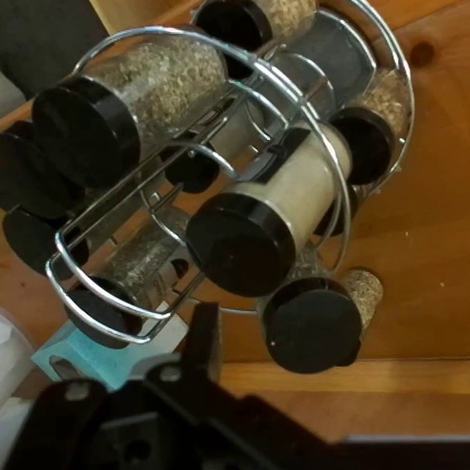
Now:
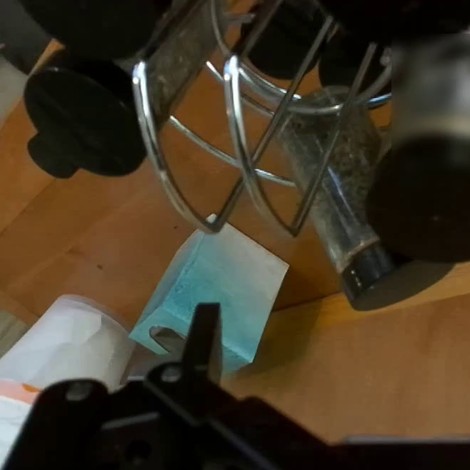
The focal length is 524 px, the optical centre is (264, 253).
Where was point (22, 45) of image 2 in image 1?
[11, 51]
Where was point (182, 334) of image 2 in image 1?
[77, 368]
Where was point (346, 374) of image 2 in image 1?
hidden
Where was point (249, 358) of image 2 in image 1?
hidden
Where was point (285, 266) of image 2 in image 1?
[186, 328]
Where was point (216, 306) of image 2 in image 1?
on the gripper
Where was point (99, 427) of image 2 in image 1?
on the gripper
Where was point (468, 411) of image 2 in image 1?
out of view
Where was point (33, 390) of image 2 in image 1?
out of view
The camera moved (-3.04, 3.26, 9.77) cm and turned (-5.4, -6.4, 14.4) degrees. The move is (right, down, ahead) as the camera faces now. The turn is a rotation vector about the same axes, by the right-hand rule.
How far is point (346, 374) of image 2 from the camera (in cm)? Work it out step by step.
Same point in image 1: hidden, so can't triangulate
Depth by eye ≈ 52.3 cm
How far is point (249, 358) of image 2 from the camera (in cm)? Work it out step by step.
Same point in image 1: hidden, so can't triangulate
Depth by eye ≈ 54.1 cm
